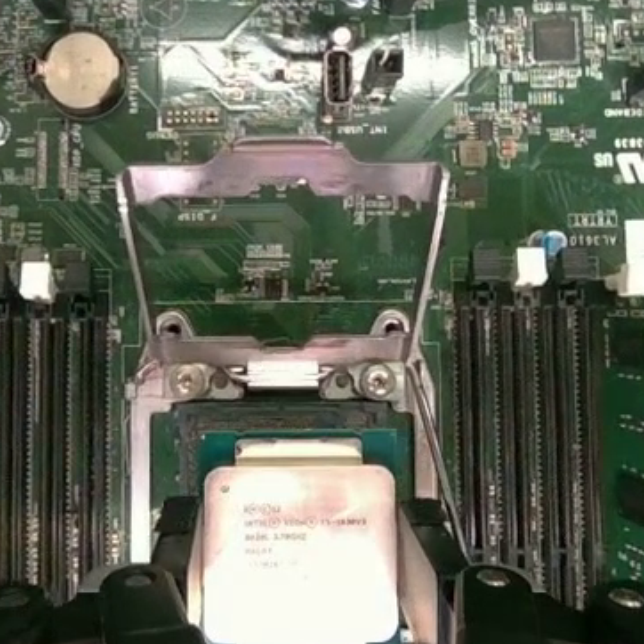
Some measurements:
2 inches wide hole, the coin battery at (79, 72) pass or not
Yes or no?
=> Yes
From the coin battery at (79, 72), how far is the cpu cover at (280, 169), in inches?
=> 2.2
Where along the depth axis is the coin battery at (79, 72), counting from the camera, in inches?
=> 7.0
Tell me the distance from the viewpoint to the cpu cover at (280, 169). Use inches.
=> 7.3
